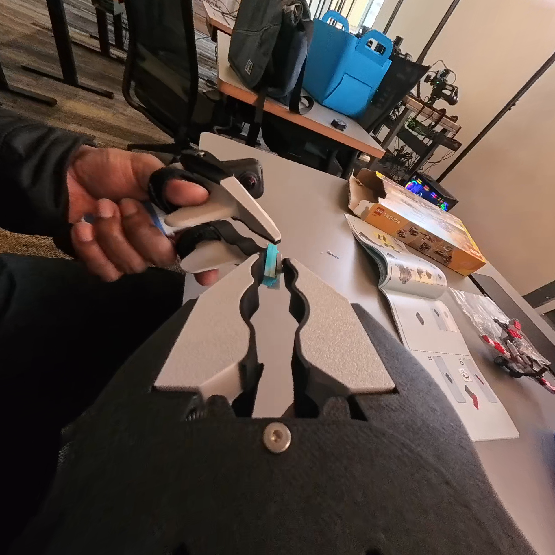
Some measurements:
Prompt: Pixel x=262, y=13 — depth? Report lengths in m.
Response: The camera is 0.80 meters from pixel x=262, y=13.

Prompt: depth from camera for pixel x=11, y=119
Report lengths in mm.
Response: It's about 167 millimeters away.

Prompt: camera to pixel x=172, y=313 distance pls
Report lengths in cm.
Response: Depth: 36 centimeters.

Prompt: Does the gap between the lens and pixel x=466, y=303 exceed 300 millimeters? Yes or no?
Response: yes

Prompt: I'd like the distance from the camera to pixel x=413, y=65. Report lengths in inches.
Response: I'd estimate 44 inches.

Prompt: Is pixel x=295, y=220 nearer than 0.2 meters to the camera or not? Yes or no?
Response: no

